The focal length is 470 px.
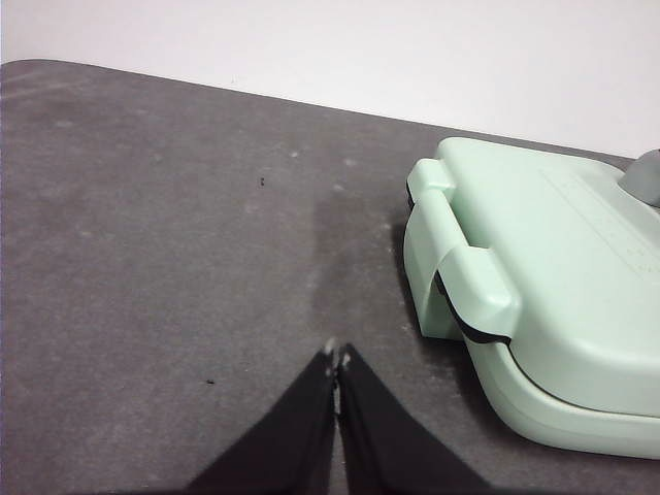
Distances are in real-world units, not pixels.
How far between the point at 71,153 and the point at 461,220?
1.156 feet

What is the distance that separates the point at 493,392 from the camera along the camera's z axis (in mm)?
235

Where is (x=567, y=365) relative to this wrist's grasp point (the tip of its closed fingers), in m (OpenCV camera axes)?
(0.095, 0.020, 0.074)

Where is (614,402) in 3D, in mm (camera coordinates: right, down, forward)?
(119, 67, 203)

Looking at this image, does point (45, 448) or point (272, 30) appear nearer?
point (45, 448)

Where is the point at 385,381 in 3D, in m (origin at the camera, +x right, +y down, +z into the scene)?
(0.027, 0.077, 0.271)

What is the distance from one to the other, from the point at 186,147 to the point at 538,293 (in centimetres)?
38.4

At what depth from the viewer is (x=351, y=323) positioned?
306mm

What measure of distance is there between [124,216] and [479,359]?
0.904 ft

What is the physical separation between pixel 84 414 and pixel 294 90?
557 mm

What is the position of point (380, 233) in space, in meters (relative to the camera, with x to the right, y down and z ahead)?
(0.037, -0.013, 0.408)

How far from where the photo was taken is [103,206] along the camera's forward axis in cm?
36.6

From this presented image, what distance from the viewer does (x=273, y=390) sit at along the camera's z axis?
25.0 cm

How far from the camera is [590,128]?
28.99 inches

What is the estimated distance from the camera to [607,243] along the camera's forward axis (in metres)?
0.272

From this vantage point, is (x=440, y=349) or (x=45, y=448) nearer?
(x=45, y=448)

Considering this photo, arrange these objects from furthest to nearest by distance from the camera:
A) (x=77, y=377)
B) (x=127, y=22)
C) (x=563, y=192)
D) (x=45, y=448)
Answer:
(x=127, y=22) > (x=563, y=192) > (x=77, y=377) > (x=45, y=448)

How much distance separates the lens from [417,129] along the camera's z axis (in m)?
0.673

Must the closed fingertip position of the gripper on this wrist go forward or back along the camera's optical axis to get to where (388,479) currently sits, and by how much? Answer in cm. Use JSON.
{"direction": "back", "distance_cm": 5.6}

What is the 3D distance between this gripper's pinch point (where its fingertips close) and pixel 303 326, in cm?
17.5

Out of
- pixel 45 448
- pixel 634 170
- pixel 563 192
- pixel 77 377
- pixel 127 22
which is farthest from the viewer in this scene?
pixel 127 22

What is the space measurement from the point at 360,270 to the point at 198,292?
0.395 ft

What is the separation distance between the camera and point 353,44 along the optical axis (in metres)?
0.653

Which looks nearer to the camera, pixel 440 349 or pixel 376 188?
pixel 440 349

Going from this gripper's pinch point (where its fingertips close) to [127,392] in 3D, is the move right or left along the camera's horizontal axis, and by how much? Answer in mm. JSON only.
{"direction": "left", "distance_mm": 105}

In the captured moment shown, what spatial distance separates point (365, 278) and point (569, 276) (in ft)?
0.493

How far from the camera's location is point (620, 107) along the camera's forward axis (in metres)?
0.720
